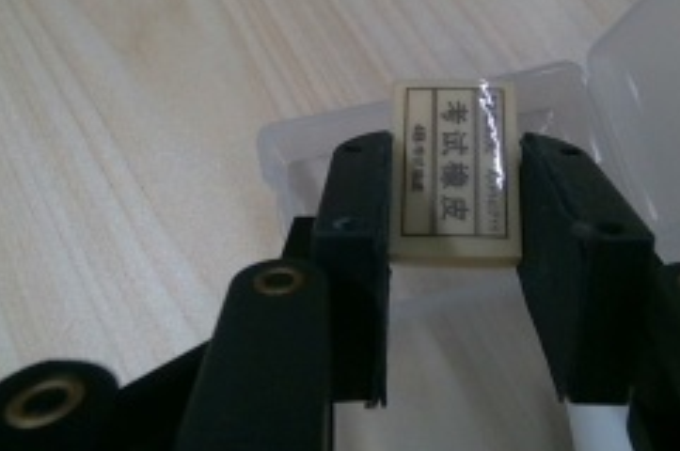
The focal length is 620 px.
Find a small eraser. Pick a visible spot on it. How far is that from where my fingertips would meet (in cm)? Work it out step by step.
Where the fingertips would meet: at (442, 173), depth: about 11.2 cm
Small eraser: at (455, 170), depth: about 8.8 cm
Forward = object depth - fingertip depth = 8.8 - 11.2 = -2.4 cm
Right of the fingertips: about 0.0 cm
Down from the fingertips: about -0.2 cm
Distance = sqrt(forward^2 + right^2 + down^2) = sqrt((-2.4)^2 + 0.0^2 + (-0.2)^2) = 2.4 cm
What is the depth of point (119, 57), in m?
0.160
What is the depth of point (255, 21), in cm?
16.3
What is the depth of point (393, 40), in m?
0.159
